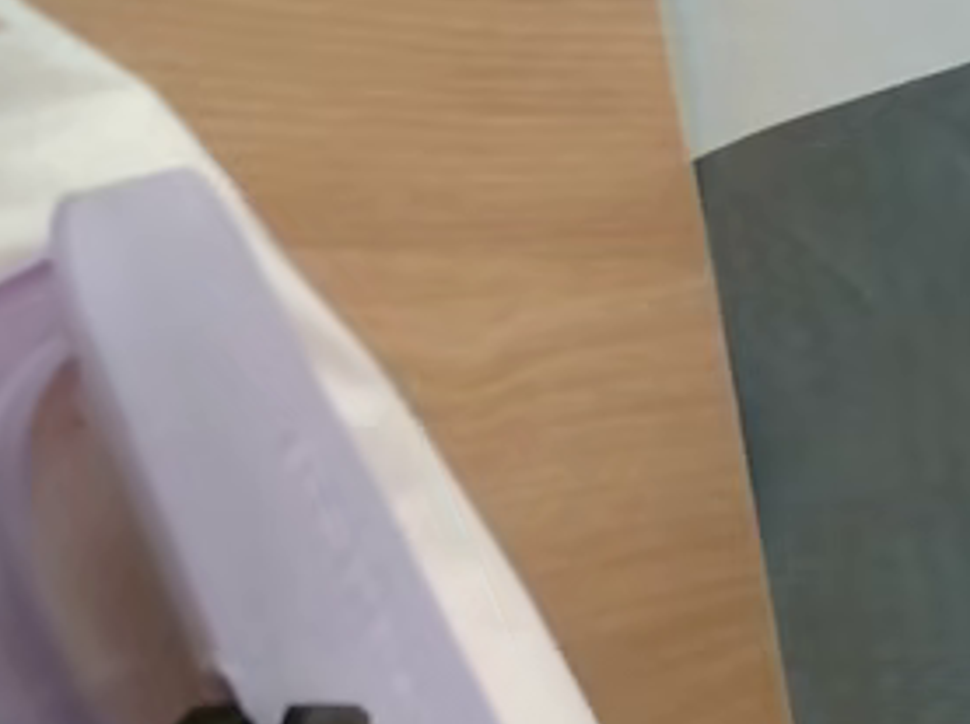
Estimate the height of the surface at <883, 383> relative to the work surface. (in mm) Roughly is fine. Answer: 37 mm.
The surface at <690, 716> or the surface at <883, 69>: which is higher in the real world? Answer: The surface at <883, 69>.
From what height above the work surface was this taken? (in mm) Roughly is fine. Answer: 208 mm.
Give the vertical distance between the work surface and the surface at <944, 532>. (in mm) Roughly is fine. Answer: 46 mm.
